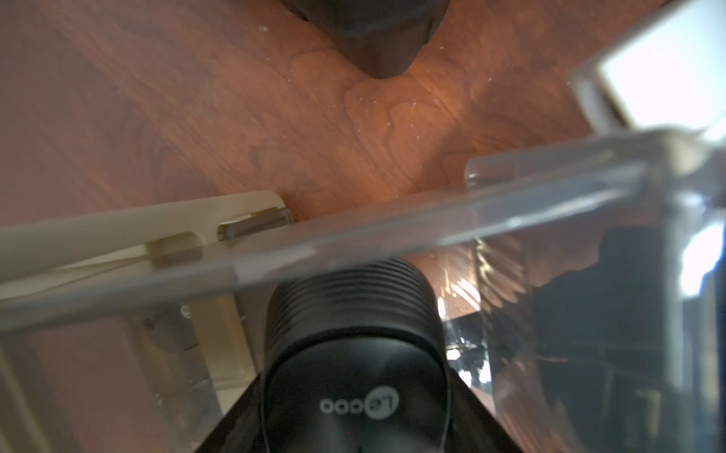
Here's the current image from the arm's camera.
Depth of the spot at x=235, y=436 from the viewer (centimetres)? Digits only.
6.4
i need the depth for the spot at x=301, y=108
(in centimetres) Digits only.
17.4
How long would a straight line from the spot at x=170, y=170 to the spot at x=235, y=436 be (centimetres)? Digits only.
20.1
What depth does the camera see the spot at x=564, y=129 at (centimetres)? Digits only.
15.2
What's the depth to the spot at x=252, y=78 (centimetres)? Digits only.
17.5
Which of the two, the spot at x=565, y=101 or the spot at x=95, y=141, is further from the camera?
spot at x=95, y=141
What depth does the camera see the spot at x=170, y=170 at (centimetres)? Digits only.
20.0
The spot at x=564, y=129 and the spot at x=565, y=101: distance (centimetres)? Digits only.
1.5
